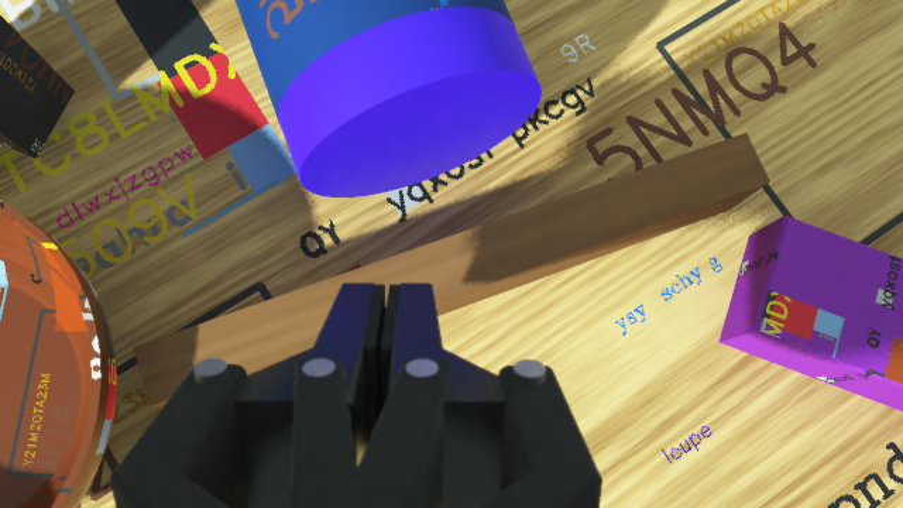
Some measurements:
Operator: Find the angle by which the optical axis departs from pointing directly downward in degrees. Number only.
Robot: 14
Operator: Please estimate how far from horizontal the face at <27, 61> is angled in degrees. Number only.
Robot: 90
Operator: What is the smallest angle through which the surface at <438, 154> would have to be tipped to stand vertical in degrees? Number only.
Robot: 0
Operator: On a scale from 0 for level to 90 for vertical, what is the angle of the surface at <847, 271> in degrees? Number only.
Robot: 0
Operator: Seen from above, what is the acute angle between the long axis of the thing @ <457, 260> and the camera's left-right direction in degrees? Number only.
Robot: 21
